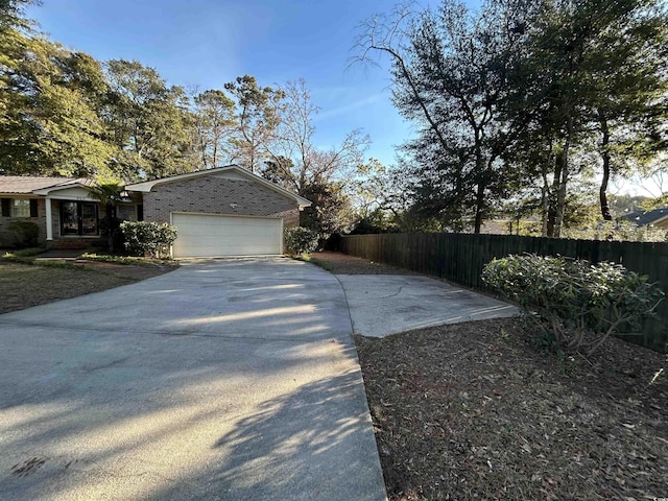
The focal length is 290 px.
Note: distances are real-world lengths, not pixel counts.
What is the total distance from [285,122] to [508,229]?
56.9 feet

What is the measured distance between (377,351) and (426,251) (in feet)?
23.3

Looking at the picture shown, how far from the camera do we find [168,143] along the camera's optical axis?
2253cm

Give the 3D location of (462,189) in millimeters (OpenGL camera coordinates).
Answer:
(5333, 2526, -11930)

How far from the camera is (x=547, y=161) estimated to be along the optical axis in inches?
442

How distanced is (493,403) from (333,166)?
2039 cm

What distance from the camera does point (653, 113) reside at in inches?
359

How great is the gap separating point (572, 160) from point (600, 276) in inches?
491

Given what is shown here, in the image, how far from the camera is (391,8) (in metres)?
11.0

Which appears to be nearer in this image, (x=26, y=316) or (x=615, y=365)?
(x=615, y=365)

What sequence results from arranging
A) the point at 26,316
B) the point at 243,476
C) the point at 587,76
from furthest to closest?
1. the point at 587,76
2. the point at 26,316
3. the point at 243,476

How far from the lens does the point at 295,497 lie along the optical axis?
5.12ft

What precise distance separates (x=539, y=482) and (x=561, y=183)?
1179cm

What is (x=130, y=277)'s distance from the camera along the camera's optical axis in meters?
7.75

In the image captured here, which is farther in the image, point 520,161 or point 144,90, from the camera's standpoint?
point 144,90

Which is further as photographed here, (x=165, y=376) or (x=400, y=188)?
(x=400, y=188)

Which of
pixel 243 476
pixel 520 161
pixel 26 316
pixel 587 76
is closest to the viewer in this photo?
pixel 243 476

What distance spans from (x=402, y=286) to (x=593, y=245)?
4000 mm

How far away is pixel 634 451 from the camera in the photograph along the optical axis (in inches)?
75.5

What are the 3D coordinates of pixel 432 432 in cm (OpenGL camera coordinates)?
(72, -133, -210)

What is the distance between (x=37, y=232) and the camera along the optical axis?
13867 millimetres

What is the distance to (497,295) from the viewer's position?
6594mm

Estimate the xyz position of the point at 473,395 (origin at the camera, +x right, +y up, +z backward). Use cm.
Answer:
(124, -128, -256)
